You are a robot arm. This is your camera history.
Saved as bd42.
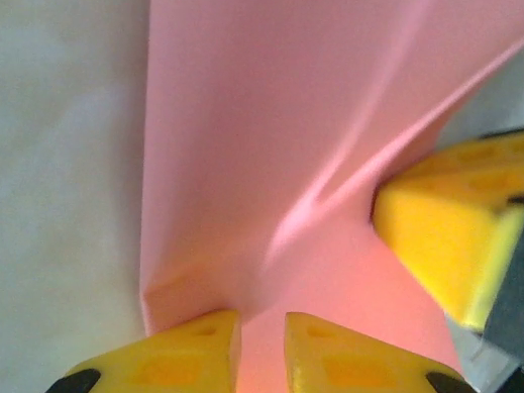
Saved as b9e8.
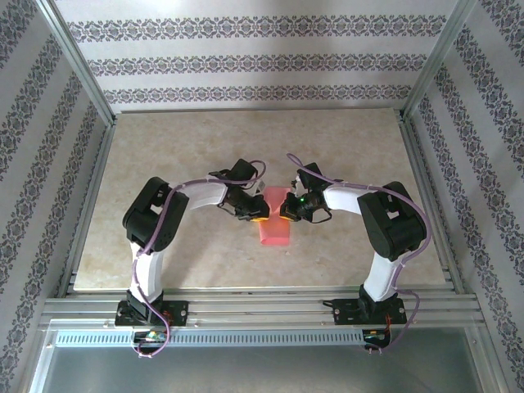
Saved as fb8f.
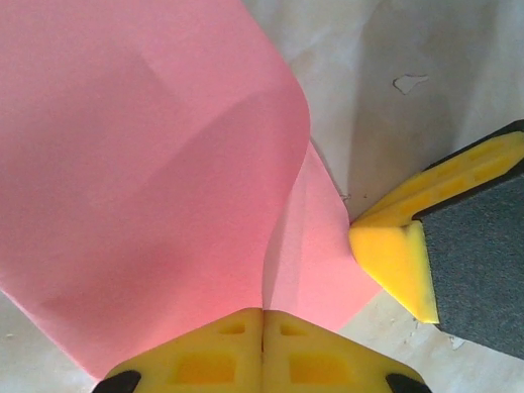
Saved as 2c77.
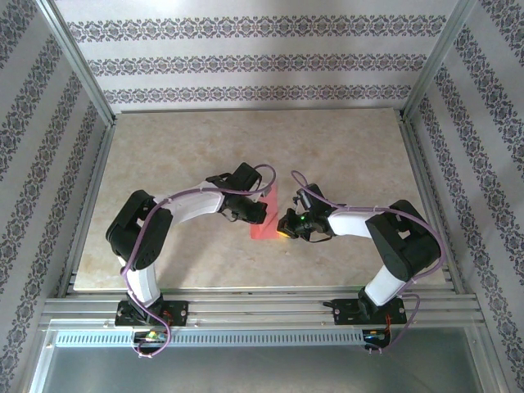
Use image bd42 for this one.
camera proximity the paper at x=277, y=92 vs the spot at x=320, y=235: the paper at x=277, y=92
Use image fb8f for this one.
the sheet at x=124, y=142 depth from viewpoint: 11 centimetres
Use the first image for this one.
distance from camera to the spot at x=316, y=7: 8 centimetres
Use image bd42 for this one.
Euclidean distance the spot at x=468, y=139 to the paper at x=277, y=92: 9 centimetres
